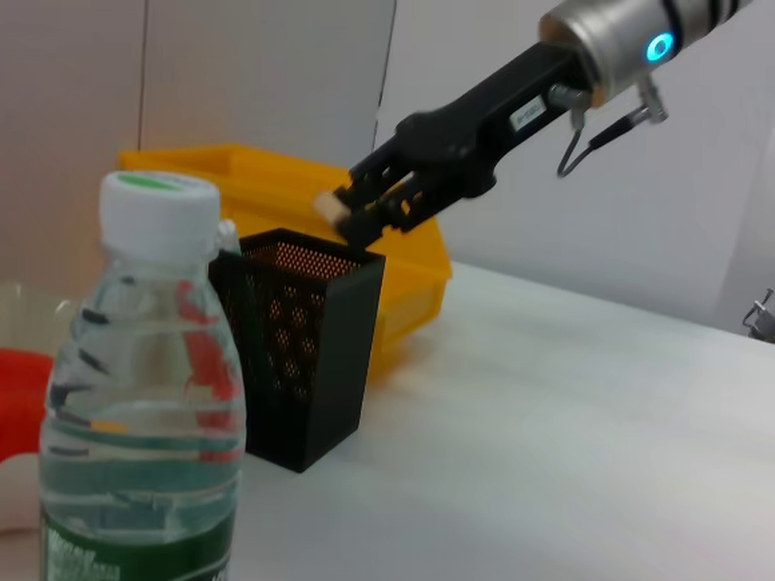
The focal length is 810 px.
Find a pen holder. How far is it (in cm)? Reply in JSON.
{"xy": [301, 350], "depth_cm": 41.5}
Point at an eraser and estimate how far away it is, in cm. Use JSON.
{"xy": [330, 207], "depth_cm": 46.5}
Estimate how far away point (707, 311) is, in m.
0.863
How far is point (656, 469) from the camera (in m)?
0.500
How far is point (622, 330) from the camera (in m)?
0.757
